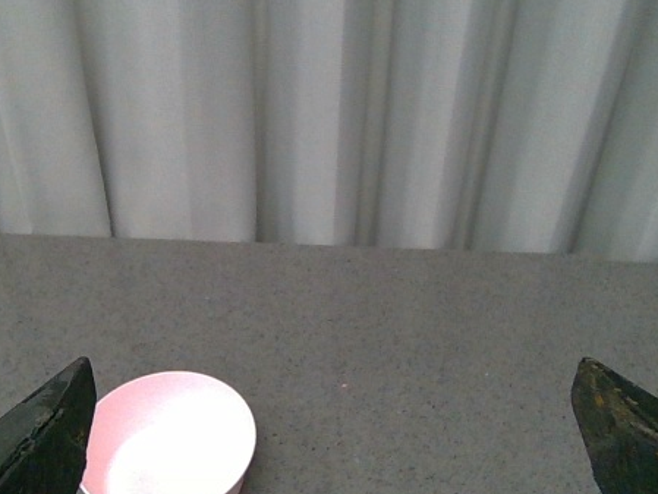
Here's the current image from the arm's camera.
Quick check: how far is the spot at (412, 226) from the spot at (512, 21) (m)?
0.249 m
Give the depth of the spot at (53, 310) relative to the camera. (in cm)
56.1 cm
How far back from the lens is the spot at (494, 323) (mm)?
587 mm
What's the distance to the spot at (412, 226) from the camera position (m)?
0.722 m
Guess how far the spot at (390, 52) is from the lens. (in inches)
24.8 in
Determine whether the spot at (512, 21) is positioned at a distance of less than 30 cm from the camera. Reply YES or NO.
NO
